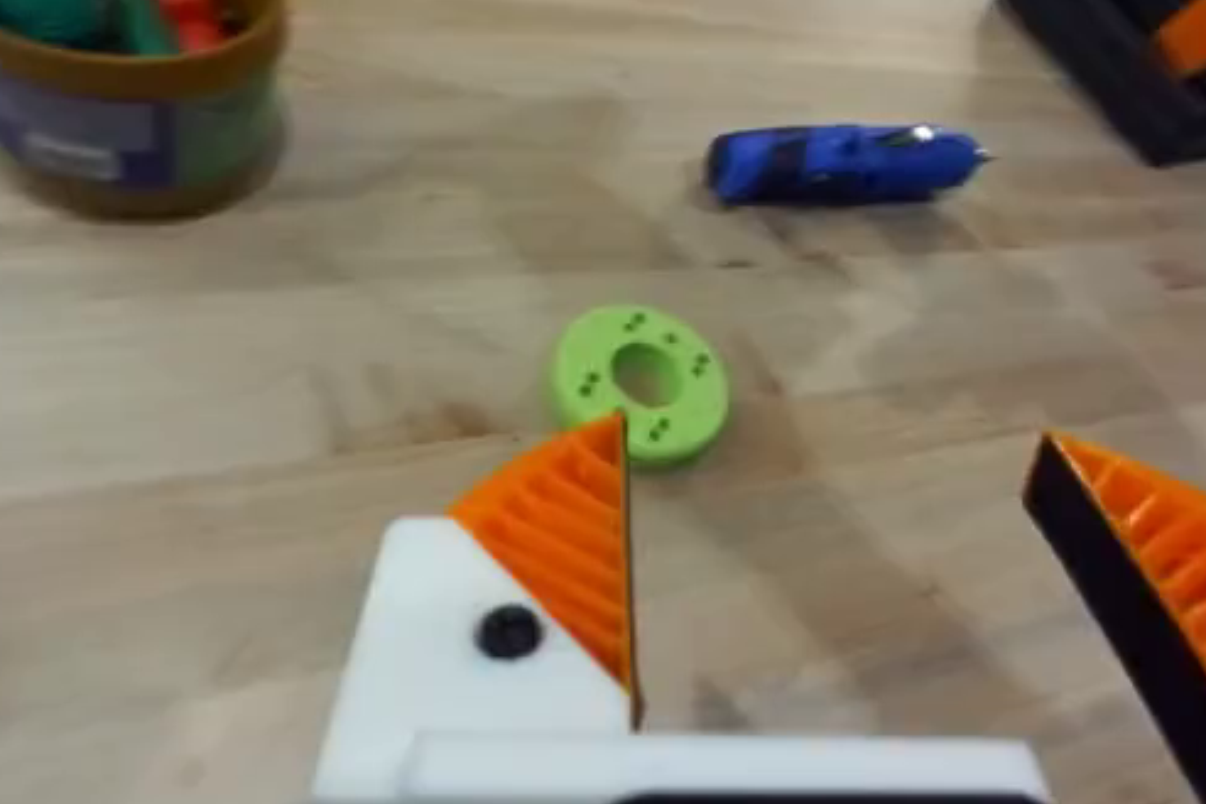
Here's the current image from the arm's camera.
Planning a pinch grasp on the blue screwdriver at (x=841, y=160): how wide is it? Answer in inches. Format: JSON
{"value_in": 1.9}

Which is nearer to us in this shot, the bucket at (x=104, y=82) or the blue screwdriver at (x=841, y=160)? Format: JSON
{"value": "bucket"}

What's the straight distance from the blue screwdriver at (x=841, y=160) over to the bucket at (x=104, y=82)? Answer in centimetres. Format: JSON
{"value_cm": 39.8}

